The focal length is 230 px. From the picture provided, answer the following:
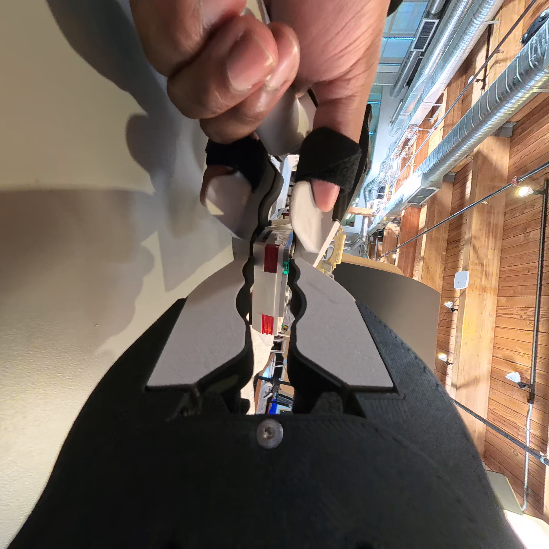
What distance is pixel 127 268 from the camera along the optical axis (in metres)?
0.12

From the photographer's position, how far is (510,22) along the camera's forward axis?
323.2 centimetres

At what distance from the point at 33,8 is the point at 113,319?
111mm

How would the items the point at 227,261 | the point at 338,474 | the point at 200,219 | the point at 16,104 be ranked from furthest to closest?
the point at 227,261 → the point at 200,219 → the point at 16,104 → the point at 338,474

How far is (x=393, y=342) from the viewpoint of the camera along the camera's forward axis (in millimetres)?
76

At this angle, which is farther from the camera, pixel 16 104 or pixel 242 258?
pixel 242 258

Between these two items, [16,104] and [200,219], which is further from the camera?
[200,219]

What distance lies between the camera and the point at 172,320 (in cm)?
8.4

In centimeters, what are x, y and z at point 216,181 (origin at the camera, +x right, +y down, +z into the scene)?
(-3.2, -5.3, 13.0)

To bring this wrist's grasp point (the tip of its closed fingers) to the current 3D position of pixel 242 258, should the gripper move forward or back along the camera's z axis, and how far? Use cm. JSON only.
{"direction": "back", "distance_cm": 2.2}

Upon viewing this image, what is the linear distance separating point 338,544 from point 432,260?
5157 mm

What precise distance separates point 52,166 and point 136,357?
71 millimetres

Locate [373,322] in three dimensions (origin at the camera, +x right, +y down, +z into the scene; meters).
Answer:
(0.036, 0.018, 0.083)

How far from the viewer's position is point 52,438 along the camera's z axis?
94 mm

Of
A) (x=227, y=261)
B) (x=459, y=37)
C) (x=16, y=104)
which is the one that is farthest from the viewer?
(x=459, y=37)

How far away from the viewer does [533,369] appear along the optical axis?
228.5 cm

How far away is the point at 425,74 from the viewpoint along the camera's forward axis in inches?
195.93

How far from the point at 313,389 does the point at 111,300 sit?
103mm

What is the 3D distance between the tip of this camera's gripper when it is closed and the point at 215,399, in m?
0.10

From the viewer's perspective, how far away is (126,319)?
4.87 inches

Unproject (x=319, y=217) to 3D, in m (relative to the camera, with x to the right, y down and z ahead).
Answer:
(0.026, -0.033, 0.134)

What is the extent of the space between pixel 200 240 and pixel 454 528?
192 mm

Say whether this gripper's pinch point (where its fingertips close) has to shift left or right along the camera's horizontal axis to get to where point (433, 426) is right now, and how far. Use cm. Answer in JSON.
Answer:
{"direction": "right", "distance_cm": 3.9}

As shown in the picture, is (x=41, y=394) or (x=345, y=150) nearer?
(x=41, y=394)

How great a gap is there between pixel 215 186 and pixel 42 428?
0.13 m

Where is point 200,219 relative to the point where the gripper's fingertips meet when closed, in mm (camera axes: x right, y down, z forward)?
(-58, -36, 42)

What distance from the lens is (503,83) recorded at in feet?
7.67
